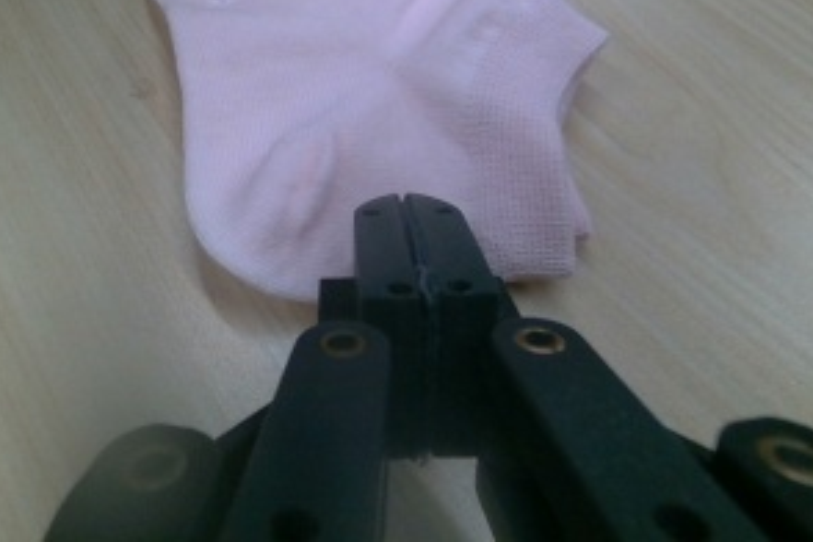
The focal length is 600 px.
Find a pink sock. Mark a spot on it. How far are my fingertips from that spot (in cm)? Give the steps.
Where the fingertips would meet: at (397, 244), depth ≈ 11.2 cm
Pink sock: at (382, 62), depth ≈ 12.6 cm
Ahead = object depth − fingertip depth = 12.6 − 11.2 = 1.4 cm
Right of the fingertips ≈ -0.2 cm
Down from the fingertips ≈ -3.7 cm
Straight-line distance = √(ahead² + right² + down²) = √(1.4² + (-0.2)² + (-3.7)²) = 4.0 cm
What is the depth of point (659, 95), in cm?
14.5
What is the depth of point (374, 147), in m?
0.11
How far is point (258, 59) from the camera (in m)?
0.13
